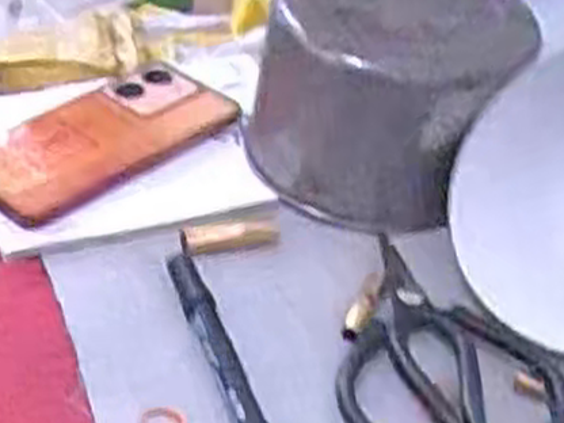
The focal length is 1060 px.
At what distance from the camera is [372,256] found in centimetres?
53.6

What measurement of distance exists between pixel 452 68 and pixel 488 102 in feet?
0.083

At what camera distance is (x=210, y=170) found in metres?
0.572

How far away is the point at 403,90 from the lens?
0.525 metres

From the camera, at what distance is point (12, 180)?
545 millimetres

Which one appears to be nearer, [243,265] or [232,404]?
[232,404]

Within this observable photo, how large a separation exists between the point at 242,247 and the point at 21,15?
905 mm

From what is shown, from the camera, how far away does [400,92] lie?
527mm

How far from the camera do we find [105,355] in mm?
473

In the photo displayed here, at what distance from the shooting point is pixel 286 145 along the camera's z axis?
57.1cm

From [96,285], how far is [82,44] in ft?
2.302

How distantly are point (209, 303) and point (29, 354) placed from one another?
0.087 metres

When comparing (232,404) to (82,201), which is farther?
(82,201)

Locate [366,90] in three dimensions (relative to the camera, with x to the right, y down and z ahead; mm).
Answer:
(38, -57, 524)

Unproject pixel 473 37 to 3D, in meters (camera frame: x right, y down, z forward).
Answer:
(0.086, -0.080, 0.525)

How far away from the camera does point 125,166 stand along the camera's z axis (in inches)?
22.28

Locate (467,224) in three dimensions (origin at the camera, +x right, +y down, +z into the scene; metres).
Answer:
(0.086, 0.007, 0.531)

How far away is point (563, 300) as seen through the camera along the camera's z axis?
1.667 feet

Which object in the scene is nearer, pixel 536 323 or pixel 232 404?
pixel 232 404

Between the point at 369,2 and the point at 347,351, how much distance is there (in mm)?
170

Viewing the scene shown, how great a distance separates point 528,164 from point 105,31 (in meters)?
0.707
